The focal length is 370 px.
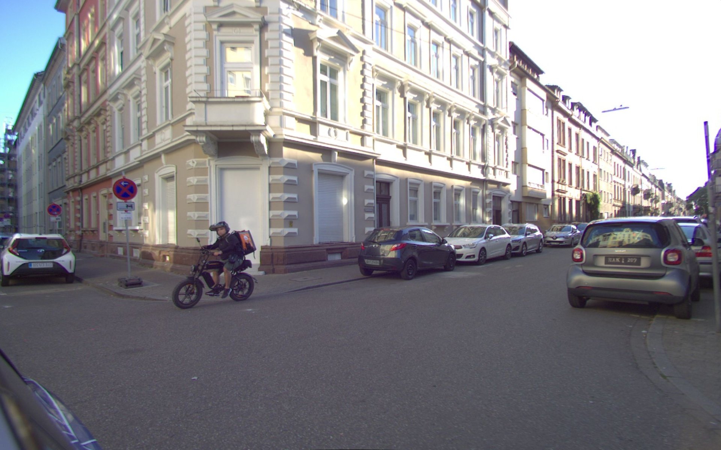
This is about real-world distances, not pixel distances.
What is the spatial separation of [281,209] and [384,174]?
5.52 m

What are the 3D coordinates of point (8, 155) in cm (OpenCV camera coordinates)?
(-4930, -946, 5338)

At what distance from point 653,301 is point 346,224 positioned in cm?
966

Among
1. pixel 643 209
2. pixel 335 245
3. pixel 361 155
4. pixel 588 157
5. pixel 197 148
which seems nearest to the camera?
pixel 197 148

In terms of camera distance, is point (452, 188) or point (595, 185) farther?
point (595, 185)

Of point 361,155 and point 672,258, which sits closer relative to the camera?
point 672,258

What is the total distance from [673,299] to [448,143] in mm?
15253

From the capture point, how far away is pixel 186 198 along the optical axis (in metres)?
12.1

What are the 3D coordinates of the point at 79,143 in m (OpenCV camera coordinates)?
(-17.88, -5.06, 24.32)

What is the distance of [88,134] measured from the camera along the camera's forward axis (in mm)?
22968

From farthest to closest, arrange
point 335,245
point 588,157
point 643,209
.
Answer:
1. point 643,209
2. point 588,157
3. point 335,245

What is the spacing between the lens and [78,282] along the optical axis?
40.1 feet

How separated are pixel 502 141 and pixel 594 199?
2539cm

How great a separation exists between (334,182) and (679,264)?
10.1 meters

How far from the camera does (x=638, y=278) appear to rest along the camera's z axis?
575 centimetres

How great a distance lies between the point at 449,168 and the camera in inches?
778

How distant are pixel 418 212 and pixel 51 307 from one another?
13913 millimetres

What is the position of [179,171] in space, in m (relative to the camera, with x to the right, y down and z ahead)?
(-5.87, -1.70, 12.55)

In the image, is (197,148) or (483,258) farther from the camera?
(483,258)

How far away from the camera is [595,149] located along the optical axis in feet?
151

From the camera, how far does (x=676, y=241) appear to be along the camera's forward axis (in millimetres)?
5592

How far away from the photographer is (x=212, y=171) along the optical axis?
11.7 meters

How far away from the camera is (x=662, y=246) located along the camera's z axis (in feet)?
18.3
